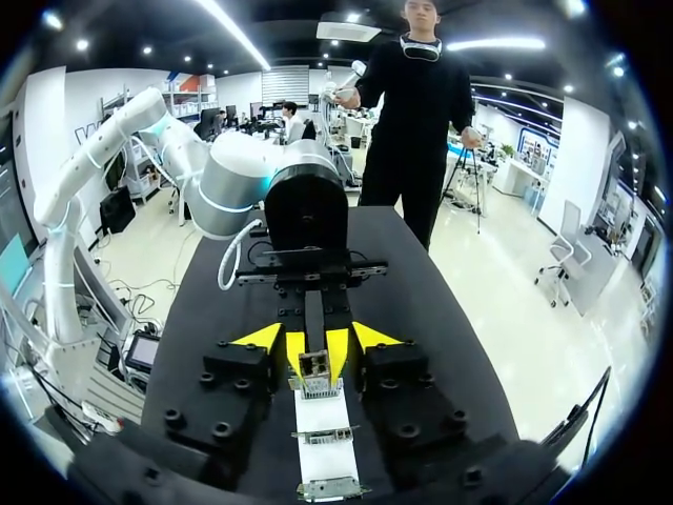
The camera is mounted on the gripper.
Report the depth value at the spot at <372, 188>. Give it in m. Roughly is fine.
1.0

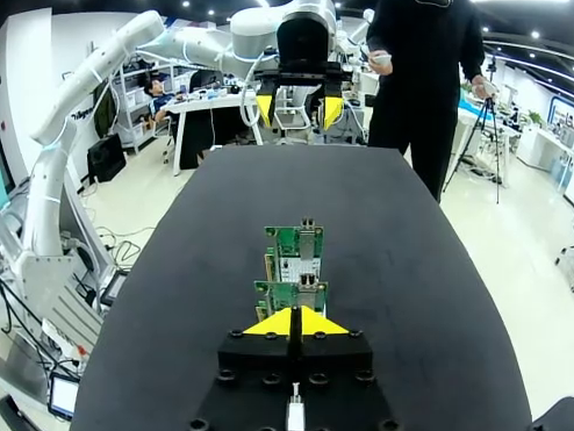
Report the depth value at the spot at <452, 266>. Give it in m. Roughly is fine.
0.4

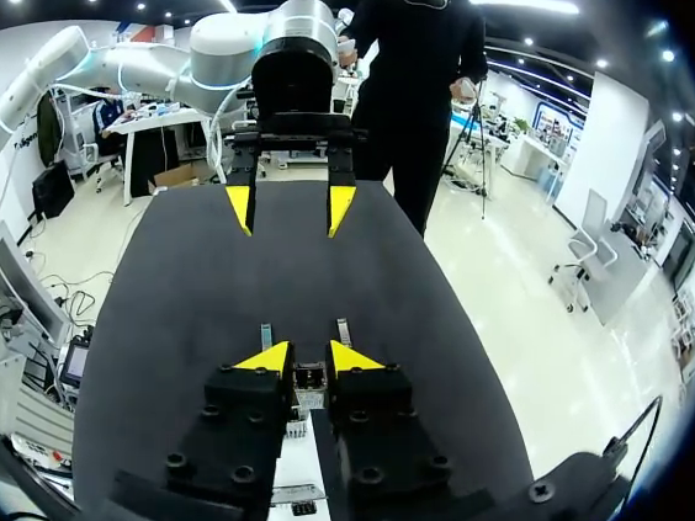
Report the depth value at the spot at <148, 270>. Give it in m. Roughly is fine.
0.4

